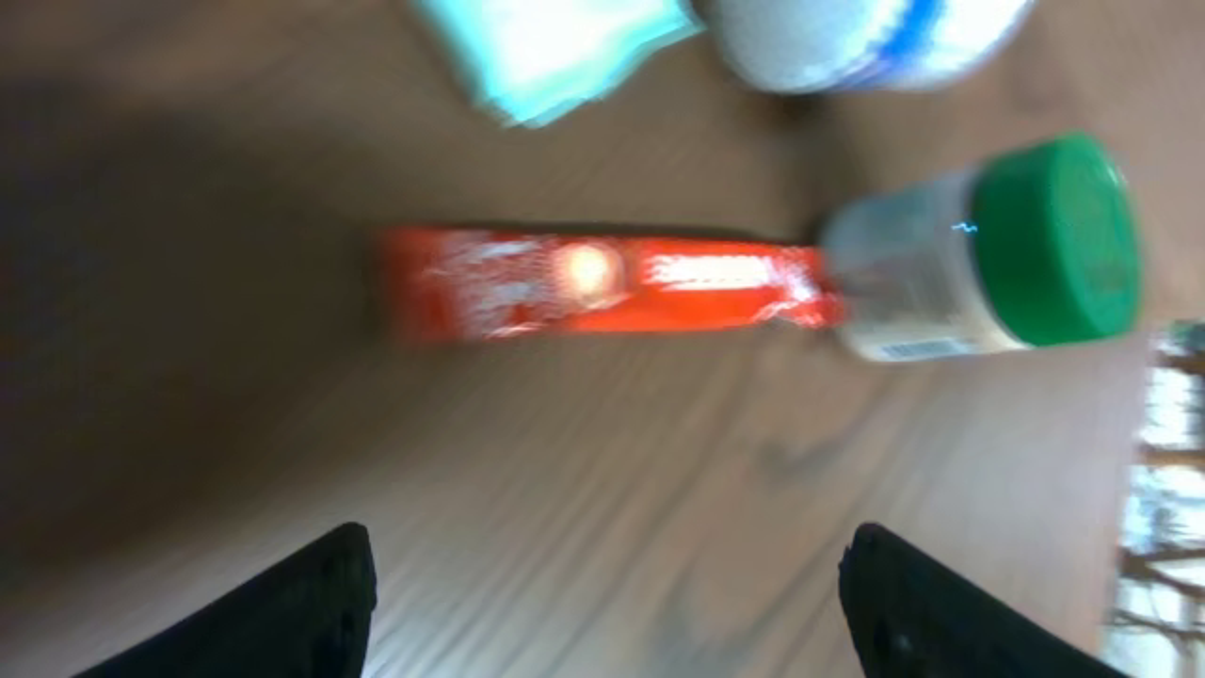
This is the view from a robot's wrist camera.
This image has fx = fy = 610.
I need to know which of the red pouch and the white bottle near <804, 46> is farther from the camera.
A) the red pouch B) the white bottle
B) the white bottle
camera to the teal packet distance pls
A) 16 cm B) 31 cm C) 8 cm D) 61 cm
A) 16 cm
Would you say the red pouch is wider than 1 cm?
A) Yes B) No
A) Yes
